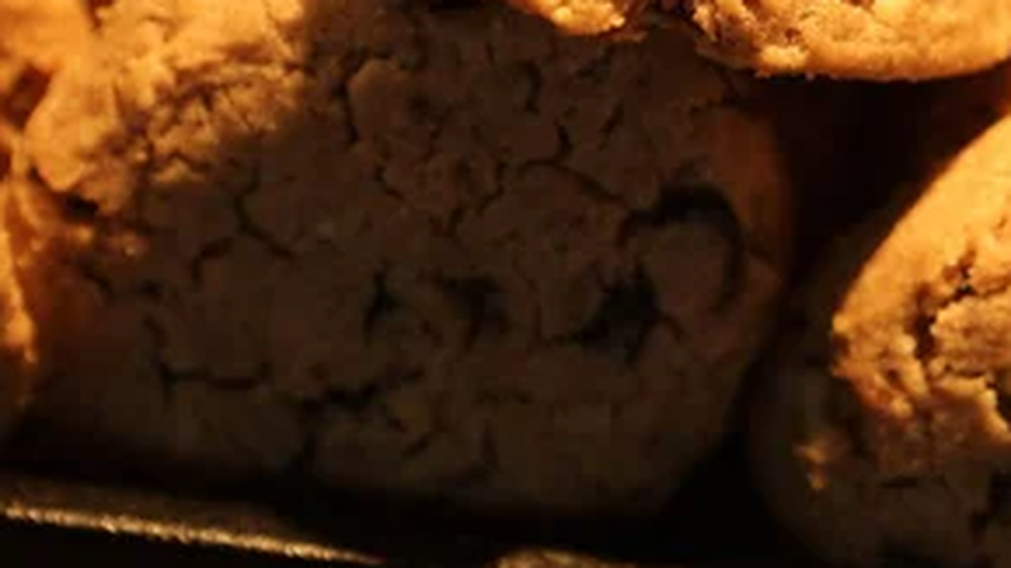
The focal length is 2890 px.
**Estimate depth: the spot at pixel (158, 252).
A: 22 centimeters
B: 12 centimeters**
A

**Please compute the straight-line distance between the cookie at pixel (392, 235) and the spot at pixel (158, 252). I need it in centimeters. Roughly is fine.**
2 centimeters

**distance the spot at pixel (737, 5) and the spot at pixel (468, 513)
A: 5 centimeters
B: 3 centimeters**
A

